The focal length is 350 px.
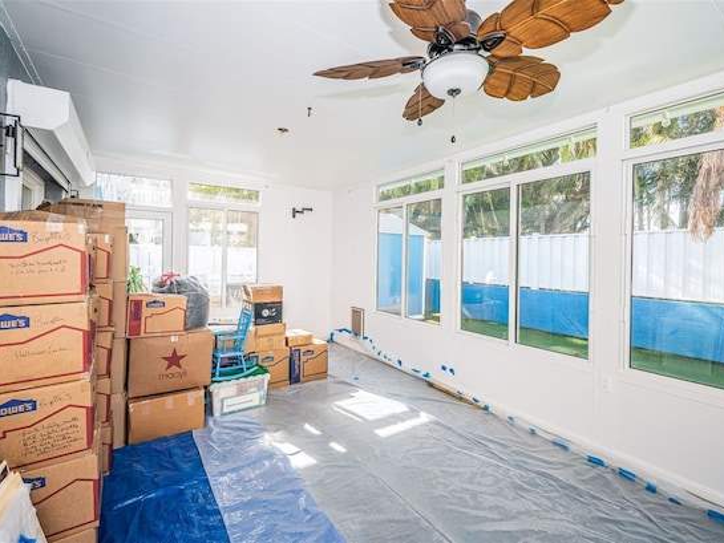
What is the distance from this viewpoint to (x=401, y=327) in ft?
14.4

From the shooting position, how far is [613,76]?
2.09 metres

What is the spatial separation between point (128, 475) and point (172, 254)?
2.91 m

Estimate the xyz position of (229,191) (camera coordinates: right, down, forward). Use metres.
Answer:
(-1.88, -1.13, 4.91)

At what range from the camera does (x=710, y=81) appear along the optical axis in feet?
6.81

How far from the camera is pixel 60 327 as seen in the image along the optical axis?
133 centimetres

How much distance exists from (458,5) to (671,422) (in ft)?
8.65

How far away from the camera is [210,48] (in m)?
1.92

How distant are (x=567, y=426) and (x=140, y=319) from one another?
3.33 metres

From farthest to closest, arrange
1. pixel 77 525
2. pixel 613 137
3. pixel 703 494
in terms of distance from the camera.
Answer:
pixel 613 137 > pixel 703 494 > pixel 77 525

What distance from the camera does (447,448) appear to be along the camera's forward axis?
2580 mm

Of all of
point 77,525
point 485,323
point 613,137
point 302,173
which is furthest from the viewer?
point 302,173

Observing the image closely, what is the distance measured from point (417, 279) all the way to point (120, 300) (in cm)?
311

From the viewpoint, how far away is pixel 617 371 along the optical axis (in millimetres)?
2432

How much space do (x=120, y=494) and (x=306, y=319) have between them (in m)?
3.75

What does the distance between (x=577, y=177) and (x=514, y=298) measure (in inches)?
43.7

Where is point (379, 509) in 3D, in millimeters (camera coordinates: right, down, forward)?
(96, 1329, 1947)

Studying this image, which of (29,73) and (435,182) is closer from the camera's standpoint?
(29,73)

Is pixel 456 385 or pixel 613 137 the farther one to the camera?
pixel 456 385

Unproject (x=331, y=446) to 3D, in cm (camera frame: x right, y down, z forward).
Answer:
(-23, 129, 256)

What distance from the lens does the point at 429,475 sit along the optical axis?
2256 mm

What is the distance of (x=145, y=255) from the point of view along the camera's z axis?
4325 mm

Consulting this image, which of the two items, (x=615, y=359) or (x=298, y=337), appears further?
(x=298, y=337)
